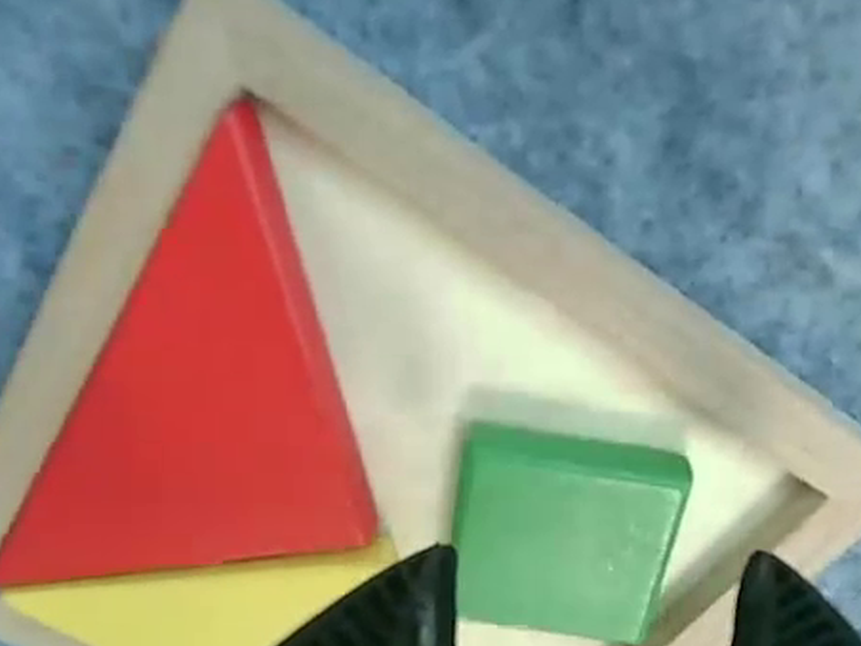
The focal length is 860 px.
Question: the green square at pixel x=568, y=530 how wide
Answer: 1.4 inches

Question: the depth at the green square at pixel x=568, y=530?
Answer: 5.3 inches

